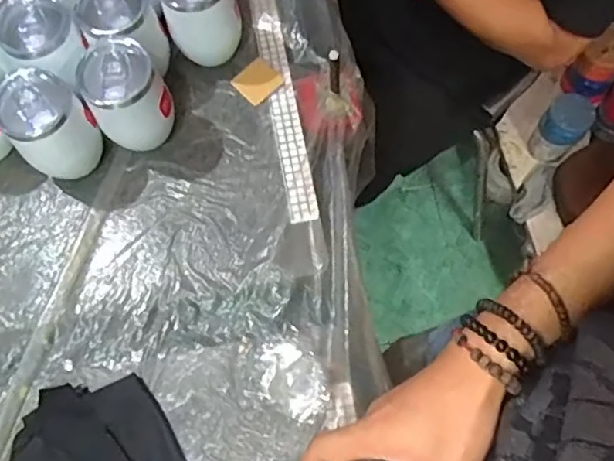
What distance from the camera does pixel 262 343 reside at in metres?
0.608

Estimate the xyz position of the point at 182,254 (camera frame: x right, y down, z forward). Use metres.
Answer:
(-0.138, 0.026, 0.647)

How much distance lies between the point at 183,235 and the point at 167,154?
0.110 metres

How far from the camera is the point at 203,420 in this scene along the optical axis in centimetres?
58.8

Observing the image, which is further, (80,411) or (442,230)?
(442,230)

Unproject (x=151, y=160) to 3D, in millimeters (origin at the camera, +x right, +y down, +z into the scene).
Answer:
(-186, -84, 699)

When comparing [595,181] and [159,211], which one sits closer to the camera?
[159,211]

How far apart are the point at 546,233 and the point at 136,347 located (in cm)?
101.2

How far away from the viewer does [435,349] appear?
2.356ft

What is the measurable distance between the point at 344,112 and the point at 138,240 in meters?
0.290

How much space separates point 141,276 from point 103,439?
17.0cm

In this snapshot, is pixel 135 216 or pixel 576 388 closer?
pixel 576 388

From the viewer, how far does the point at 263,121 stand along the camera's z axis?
707 millimetres

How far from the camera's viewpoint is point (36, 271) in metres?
0.650

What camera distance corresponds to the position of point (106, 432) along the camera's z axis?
1.886ft

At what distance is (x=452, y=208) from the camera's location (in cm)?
161.6

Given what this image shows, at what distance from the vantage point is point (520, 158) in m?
1.386

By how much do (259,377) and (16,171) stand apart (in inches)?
15.05

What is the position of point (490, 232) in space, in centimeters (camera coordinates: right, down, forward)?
(48.3, 0.5, 153.5)

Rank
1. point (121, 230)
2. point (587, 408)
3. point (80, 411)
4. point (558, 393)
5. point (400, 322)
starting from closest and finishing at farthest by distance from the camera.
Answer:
point (587, 408) < point (558, 393) < point (80, 411) < point (121, 230) < point (400, 322)

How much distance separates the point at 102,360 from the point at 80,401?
4.5 cm

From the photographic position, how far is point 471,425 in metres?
0.351

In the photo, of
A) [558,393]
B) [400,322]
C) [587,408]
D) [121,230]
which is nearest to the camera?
[587,408]
